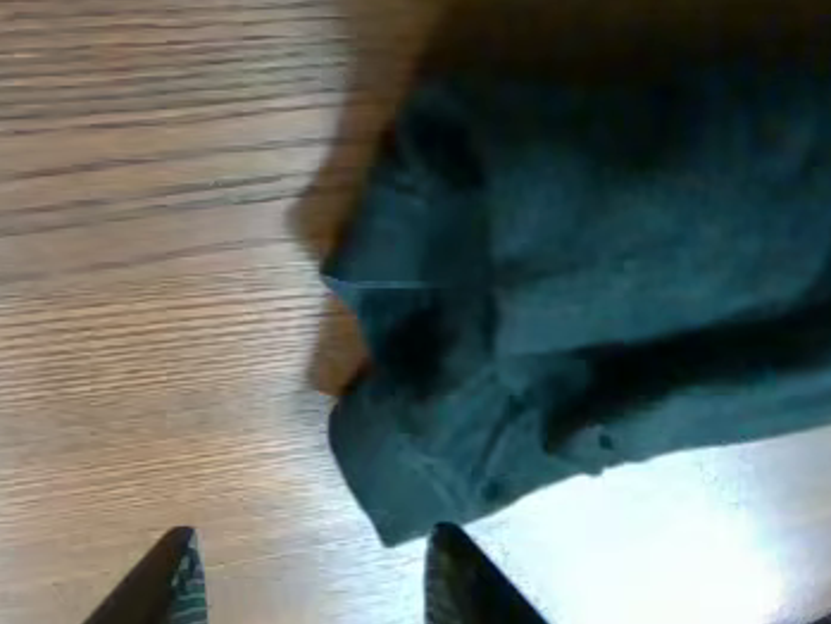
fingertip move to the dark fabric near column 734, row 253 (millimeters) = 70 to the right, 22 up, 47 forward
